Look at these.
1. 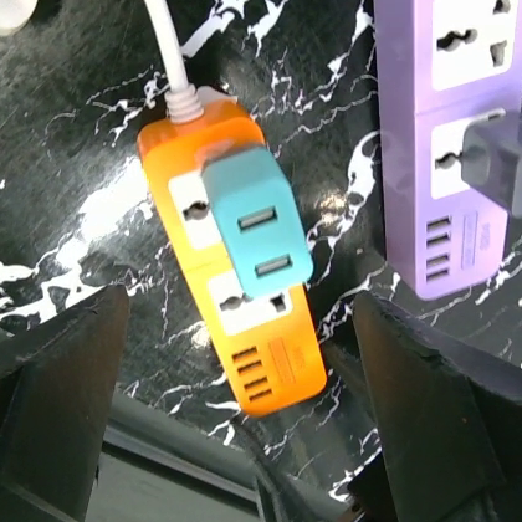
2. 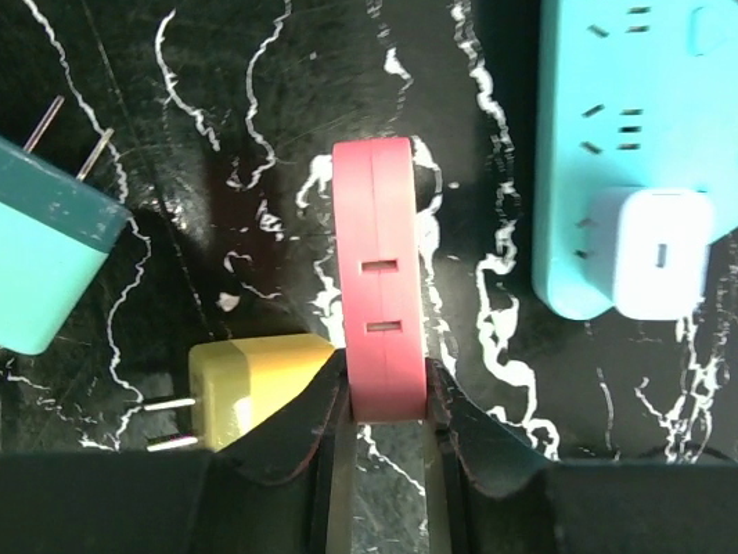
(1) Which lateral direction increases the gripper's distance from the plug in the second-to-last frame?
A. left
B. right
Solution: A
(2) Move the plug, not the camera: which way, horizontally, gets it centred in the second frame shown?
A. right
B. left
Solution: A
